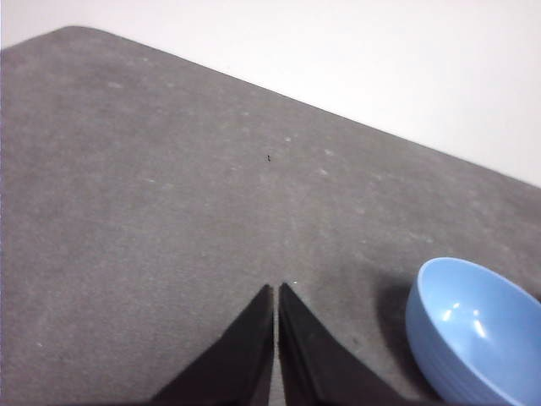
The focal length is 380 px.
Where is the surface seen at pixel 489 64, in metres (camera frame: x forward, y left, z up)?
(0.679, -0.374, 0.245)

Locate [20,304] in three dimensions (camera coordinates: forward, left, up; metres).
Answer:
(0.216, 0.144, -0.056)

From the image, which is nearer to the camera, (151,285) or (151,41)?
(151,285)

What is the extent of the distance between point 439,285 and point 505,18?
552 mm

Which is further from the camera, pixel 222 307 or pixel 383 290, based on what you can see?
pixel 383 290

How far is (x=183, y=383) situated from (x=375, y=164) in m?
0.554

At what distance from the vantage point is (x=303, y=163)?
0.499 m

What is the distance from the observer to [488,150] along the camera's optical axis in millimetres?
773

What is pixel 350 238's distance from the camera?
0.395 meters

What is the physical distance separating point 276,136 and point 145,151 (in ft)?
0.682

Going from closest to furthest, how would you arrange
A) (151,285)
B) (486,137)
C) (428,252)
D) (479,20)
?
(151,285), (428,252), (479,20), (486,137)

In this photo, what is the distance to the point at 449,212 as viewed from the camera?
54.1 centimetres

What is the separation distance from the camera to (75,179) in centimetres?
31.7

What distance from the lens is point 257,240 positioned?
33.8 centimetres

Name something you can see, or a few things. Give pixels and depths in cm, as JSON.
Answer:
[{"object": "blue bowl", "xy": [476, 330], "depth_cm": 32.0}]

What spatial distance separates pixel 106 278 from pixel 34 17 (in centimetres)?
58.7

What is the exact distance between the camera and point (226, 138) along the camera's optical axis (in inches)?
18.89

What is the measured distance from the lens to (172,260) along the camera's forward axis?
0.926 ft
